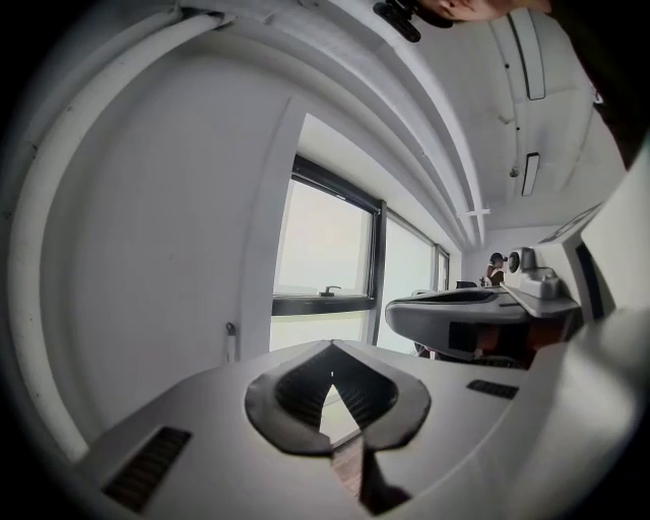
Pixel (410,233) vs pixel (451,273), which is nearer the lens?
Pixel (410,233)
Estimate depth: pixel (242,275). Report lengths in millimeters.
419 millimetres
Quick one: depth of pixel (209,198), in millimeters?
362 millimetres
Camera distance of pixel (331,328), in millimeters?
1008 millimetres
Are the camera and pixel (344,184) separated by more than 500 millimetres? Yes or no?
Yes
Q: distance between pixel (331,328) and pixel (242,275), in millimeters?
774 millimetres
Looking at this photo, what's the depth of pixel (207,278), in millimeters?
363 millimetres
